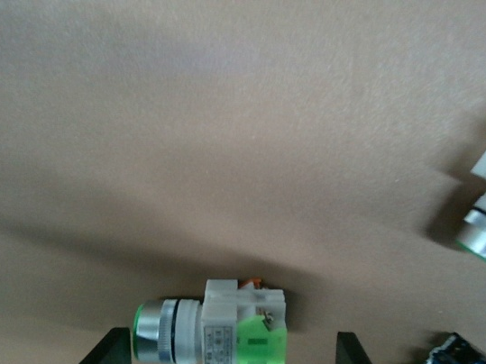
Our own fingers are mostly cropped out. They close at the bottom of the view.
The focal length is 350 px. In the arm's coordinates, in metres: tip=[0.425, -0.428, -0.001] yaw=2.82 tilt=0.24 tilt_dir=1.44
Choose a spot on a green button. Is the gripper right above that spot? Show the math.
Green button: at (217, 334)
Spot straight below the gripper: (234, 352)
Gap right in the picture ≈ -0.005 m
Gap up in the picture ≈ 0.025 m
Picture right, in the arm's axes = (cos(yaw), sin(yaw)) = (cos(2.82), sin(2.82)) = (-0.949, 0.316)
Picture up, in the arm's axes = (-sin(yaw), cos(yaw)) = (-0.316, -0.949)
Move = gap right · picture right + gap up · picture up = -0.005 · (-0.949, 0.316) + 0.025 · (-0.316, -0.949) = (-0.003, -0.025) m
Target = tip + move = (0.425, -0.428) + (-0.003, -0.025) = (0.422, -0.453) m
Distance to move = √((-0.003)² + (-0.025)²) = 0.025 m
Lined up (within 0.02 m)? 0.025 ≥ 0.02, so no
